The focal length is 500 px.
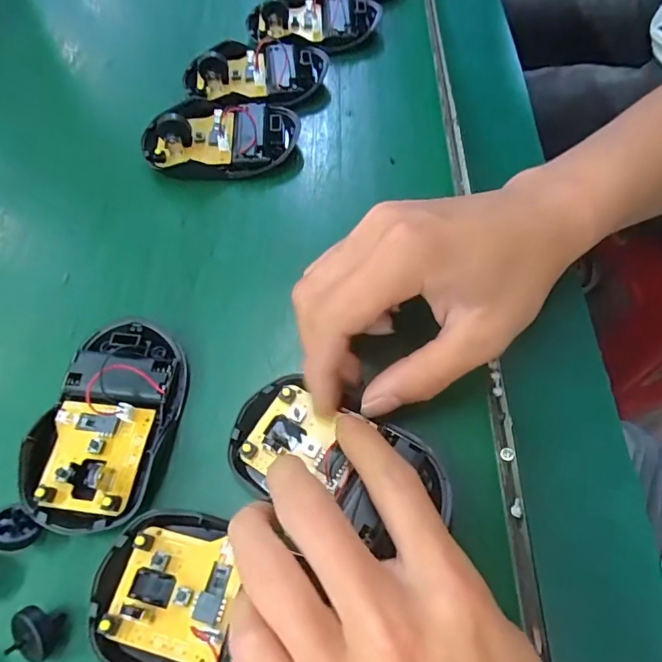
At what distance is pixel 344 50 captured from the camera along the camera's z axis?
362mm

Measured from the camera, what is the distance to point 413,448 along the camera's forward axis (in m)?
0.213

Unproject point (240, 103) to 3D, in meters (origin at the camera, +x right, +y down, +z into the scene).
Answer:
(-0.059, -0.149, 0.326)

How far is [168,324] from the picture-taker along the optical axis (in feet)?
0.862

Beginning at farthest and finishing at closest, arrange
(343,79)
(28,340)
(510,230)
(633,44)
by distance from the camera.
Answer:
(633,44), (343,79), (28,340), (510,230)

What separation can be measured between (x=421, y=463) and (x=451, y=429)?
3.7 cm

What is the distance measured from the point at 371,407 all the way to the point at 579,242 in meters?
0.115

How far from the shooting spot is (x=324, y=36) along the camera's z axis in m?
0.371

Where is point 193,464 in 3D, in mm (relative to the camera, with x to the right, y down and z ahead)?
(-62, 60, 225)

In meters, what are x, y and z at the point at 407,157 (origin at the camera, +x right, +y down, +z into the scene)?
(0.048, -0.110, 0.315)

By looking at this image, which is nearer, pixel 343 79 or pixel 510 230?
pixel 510 230

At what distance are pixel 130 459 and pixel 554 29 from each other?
754mm

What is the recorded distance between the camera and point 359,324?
0.646ft

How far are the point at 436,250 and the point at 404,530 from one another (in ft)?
0.332

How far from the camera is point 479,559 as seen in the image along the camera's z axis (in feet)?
0.684

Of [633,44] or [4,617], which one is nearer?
[4,617]

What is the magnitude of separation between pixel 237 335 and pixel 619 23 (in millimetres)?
706

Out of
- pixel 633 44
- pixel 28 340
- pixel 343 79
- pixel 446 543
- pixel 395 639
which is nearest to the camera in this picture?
pixel 395 639

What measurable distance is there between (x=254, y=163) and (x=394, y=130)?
3.71 inches

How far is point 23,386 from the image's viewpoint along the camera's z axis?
0.834ft

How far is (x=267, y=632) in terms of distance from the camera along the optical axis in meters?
0.149

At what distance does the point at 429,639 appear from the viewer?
14.0 cm

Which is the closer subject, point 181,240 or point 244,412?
point 244,412
